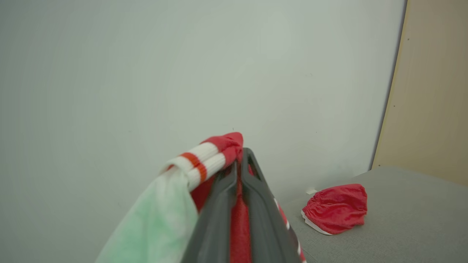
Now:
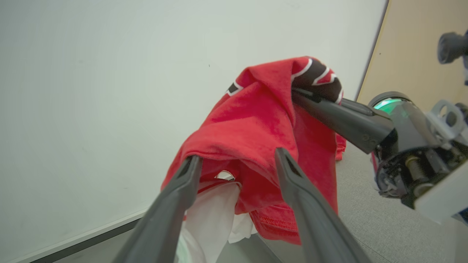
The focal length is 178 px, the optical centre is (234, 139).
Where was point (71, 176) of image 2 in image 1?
[109, 227]
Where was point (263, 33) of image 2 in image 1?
[285, 99]
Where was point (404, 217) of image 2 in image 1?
out of view
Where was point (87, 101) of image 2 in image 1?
[134, 162]
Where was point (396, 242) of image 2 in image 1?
out of view
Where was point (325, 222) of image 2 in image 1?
on the gripper
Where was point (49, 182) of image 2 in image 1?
[90, 233]
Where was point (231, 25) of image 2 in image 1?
[257, 95]
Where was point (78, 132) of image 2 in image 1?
[122, 188]
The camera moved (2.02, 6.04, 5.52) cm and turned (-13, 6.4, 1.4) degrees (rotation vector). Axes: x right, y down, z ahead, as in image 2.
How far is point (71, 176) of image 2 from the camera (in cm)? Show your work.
Same point in image 1: (109, 227)
Lens distortion: too large to triangulate
Estimated depth: about 50.9 cm
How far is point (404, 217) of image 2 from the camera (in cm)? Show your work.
Same point in image 1: out of view, so can't triangulate
Estimated depth: about 38.0 cm
